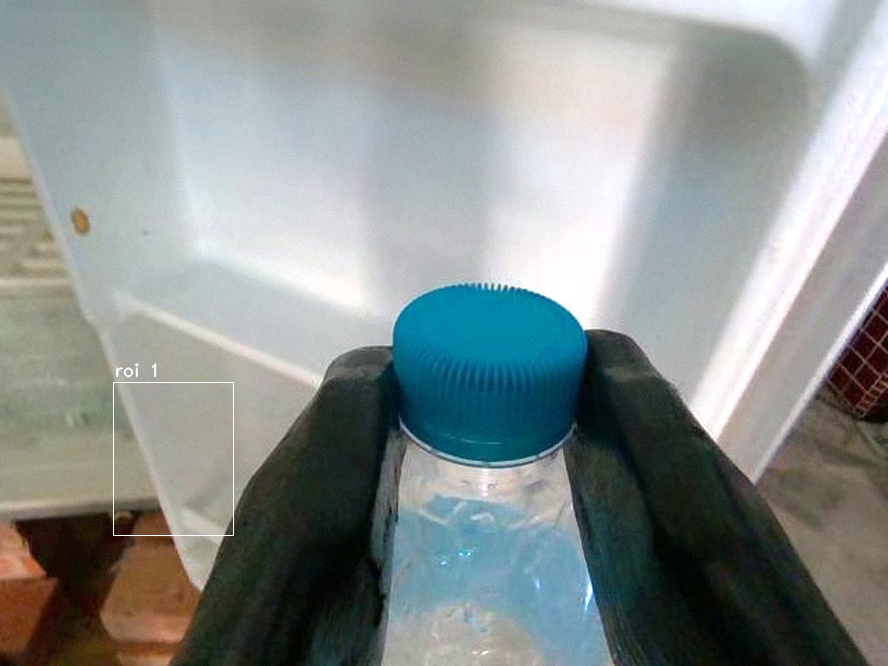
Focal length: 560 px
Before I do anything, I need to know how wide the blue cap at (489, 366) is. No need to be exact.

3 centimetres

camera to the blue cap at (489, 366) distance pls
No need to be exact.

8 centimetres

